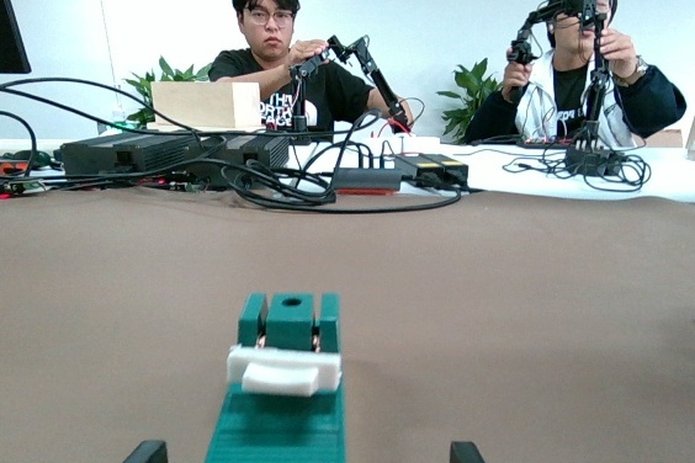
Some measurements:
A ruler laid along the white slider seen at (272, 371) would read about 1.6 inches.
